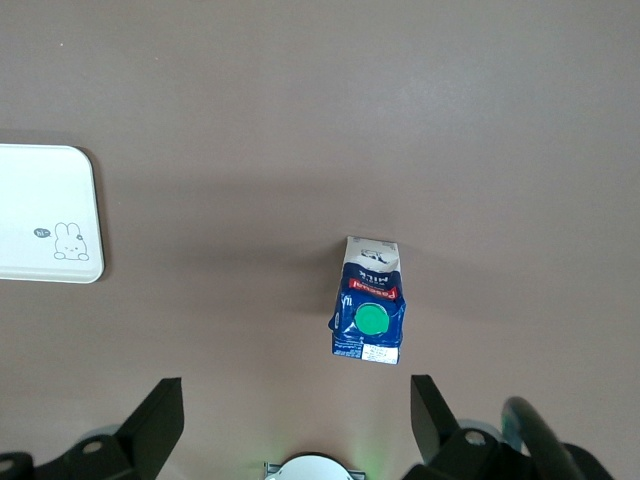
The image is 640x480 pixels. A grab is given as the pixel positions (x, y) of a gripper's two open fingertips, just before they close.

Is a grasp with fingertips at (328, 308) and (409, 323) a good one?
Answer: Yes

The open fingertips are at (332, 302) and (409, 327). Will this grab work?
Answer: Yes

